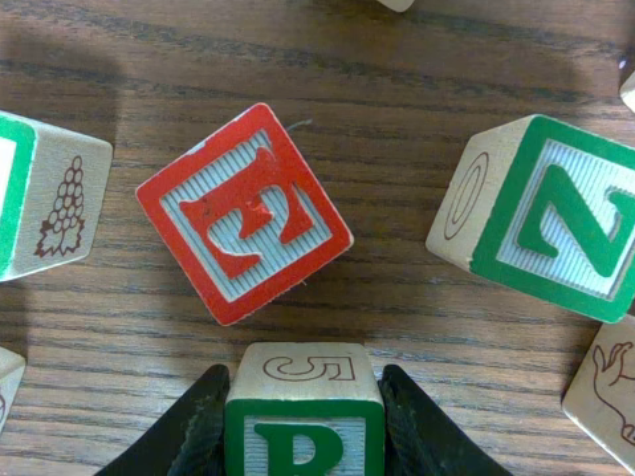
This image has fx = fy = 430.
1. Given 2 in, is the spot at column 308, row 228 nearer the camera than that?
No.
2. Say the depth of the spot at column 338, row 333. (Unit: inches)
About 4.3 in.
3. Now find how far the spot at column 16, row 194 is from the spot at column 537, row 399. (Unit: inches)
About 5.0 in.
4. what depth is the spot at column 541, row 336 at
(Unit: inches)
About 4.3 in.
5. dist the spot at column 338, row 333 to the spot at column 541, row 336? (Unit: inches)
About 2.0 in.
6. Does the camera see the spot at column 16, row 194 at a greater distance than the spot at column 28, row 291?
No.
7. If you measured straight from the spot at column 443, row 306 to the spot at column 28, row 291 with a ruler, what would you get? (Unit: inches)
About 4.2 in.
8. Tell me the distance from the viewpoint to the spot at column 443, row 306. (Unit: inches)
About 4.3 in.
